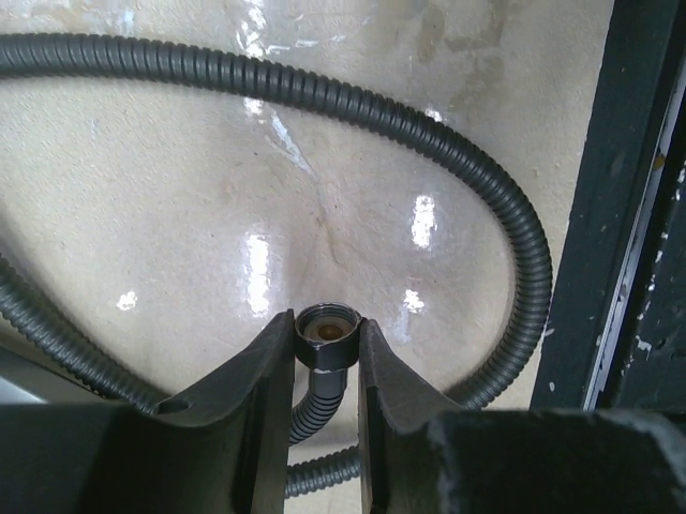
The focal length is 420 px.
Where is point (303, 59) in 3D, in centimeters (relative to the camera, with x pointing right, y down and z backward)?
(-1.7, -7.3, -15.2)

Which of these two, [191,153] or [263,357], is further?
[191,153]

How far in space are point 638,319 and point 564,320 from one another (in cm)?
3.2

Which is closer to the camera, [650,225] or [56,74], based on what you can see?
[56,74]

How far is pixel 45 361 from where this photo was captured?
0.608ft

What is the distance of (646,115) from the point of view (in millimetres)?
166

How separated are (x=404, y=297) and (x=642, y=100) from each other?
4.87 inches

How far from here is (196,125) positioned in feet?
0.517

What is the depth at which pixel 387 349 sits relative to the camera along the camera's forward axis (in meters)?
0.113

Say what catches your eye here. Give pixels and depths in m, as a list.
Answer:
- corrugated hose [515,247]: 0.174 m

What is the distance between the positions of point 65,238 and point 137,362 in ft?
0.205

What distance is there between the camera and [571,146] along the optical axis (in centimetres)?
16.6

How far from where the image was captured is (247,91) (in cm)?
14.8

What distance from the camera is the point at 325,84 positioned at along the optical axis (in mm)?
148

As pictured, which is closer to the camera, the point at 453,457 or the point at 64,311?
the point at 453,457

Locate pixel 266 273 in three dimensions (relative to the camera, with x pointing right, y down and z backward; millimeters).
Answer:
(-36, 6, -178)

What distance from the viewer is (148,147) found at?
6.28 inches

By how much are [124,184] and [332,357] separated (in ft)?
0.352
